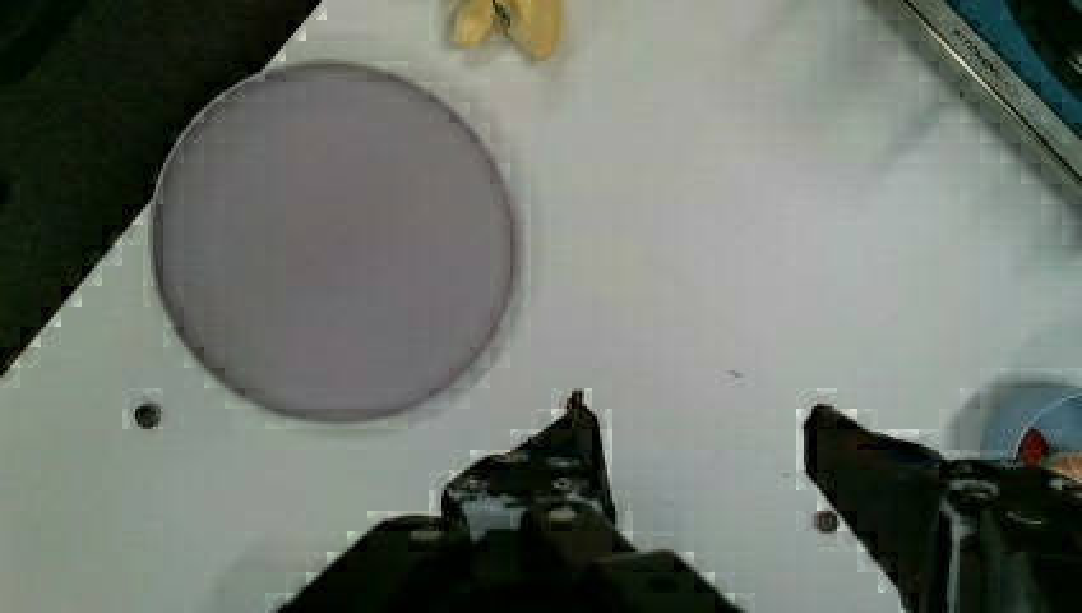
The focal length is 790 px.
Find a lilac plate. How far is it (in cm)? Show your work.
Pixel: (330, 241)
Edge pixels: (334, 62), (334, 420)
Size in pixels = 420 - 62 = 358 px
True size ≈ 23.4 cm
Depth = focal length · true size / size in pixels = 790 · 23.4 / 358 = 51.6 cm
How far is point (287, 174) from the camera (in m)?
0.510
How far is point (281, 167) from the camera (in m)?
0.509
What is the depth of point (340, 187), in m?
0.514
